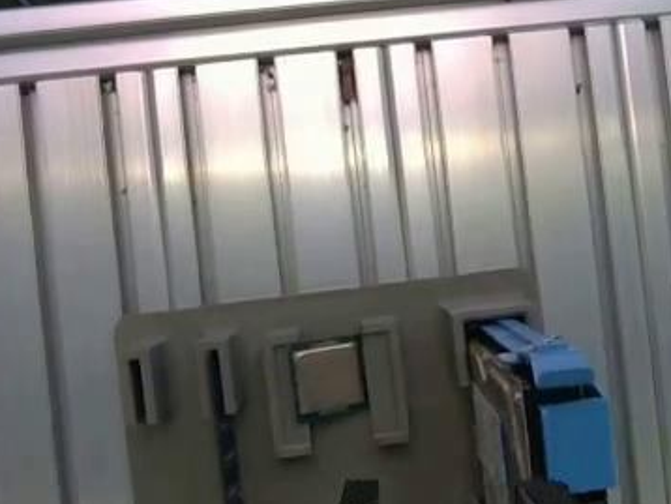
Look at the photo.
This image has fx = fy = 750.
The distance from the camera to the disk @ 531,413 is 0.217 meters.
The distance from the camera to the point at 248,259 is 0.379 meters.
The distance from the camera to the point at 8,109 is 0.385 meters.
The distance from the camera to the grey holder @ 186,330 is 0.372 meters.
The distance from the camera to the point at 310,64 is 0.377 meters.
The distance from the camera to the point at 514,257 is 0.370 meters.
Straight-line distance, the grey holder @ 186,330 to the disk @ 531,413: 0.202 meters.
